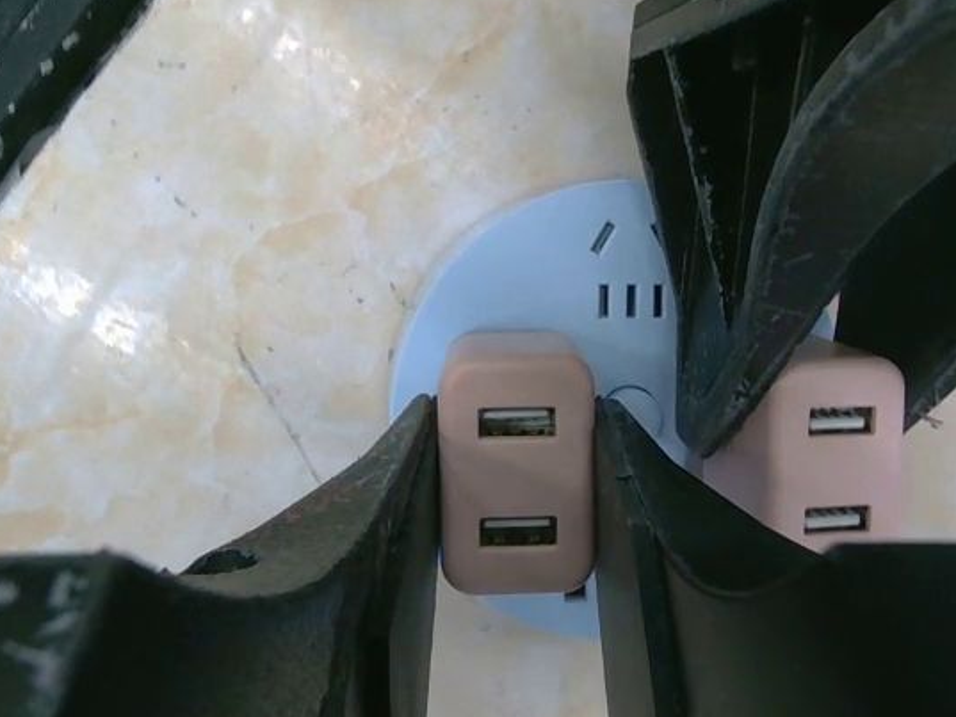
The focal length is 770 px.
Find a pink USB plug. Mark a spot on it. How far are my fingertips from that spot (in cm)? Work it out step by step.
Where the fingertips would meet: pixel (524, 416), depth: about 14.9 cm
Pink USB plug: pixel (803, 468), depth: about 13.3 cm
Forward = object depth - fingertip depth = 13.3 - 14.9 = -1.6 cm
Right of the fingertips: about 4.9 cm
Down from the fingertips: about 0.7 cm
Distance = sqrt(forward^2 + right^2 + down^2) = sqrt((-1.6)^2 + 4.9^2 + 0.7^2) = 5.2 cm
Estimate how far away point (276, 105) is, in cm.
18.3
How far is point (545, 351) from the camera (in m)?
0.12
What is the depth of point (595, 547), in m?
0.08
